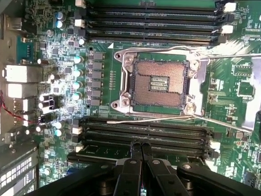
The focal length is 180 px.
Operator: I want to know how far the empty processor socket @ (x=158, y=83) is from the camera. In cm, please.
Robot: 19.4cm.
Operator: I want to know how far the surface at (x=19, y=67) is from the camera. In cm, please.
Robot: 18.0cm.
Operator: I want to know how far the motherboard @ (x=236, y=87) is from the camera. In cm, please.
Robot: 18.8cm.
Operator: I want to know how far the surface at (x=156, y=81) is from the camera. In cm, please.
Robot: 19.5cm.
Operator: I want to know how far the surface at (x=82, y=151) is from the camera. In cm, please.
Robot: 18.7cm.
